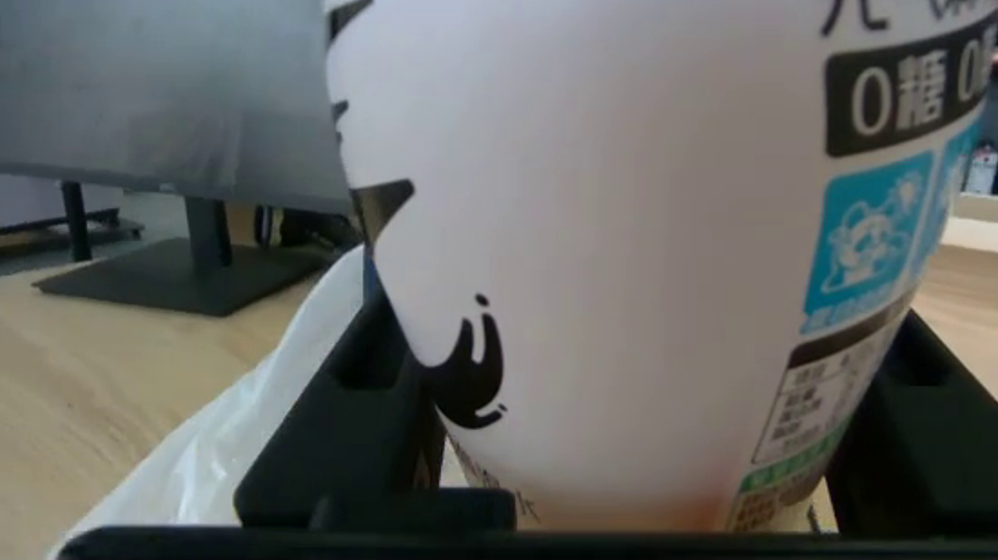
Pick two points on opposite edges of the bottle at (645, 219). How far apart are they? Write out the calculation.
Real span: about 6.4 cm
Opposite edges: (365, 219), (946, 219)
Apparent span = 946 - 365 = 581 px
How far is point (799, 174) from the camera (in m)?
0.053
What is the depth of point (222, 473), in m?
0.300
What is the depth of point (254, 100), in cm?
62.4
